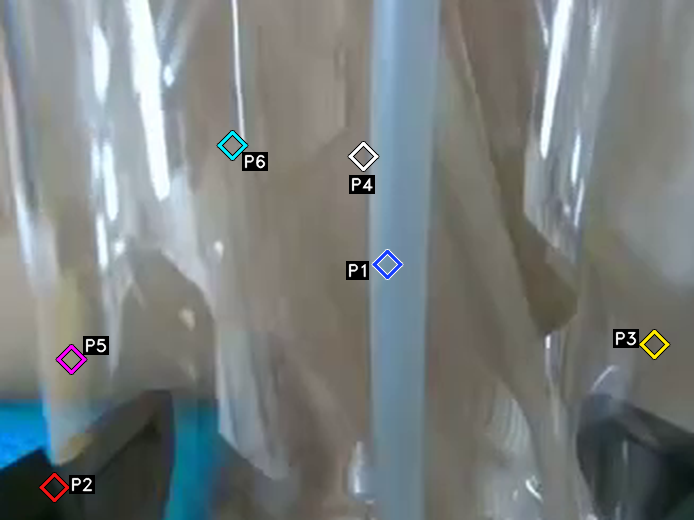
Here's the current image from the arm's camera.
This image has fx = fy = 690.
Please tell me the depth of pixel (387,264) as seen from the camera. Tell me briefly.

About 4.9 inches from the camera.

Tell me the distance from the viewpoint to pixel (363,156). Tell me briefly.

It's roughly 4.8 inches from the lens.

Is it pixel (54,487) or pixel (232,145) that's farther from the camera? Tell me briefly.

It would be pixel (232,145).

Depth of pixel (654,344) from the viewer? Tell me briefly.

The depth is 4.8 inches.

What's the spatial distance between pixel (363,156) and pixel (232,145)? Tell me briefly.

Straight line: 0.9 inches.

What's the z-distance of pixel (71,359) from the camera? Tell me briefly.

The depth is 5.2 inches.

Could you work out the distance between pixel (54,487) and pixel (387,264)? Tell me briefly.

approx 2.7 inches

